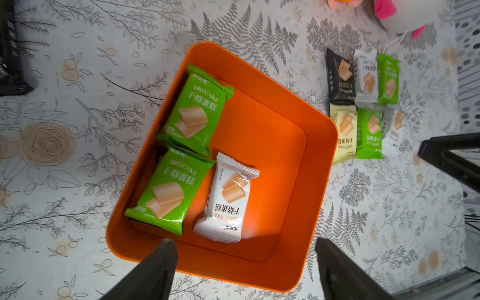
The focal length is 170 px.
Could you estimate how far the black packet @ (340, 86) is from the camera? I need it in millimetres. Leave out the unit. Answer: 261
Depth reading at the green cookie packet @ (369, 138)? I need it in millimetres. Leave out the unit. Answer: 281
How much jaw opening does the black packet @ (340, 86) require? I need it in millimetres. Leave out the unit. Answer: 43
What does the black packet @ (340, 86) measure lengthwise? I need it in millimetres. Leave out the unit. Answer: 74
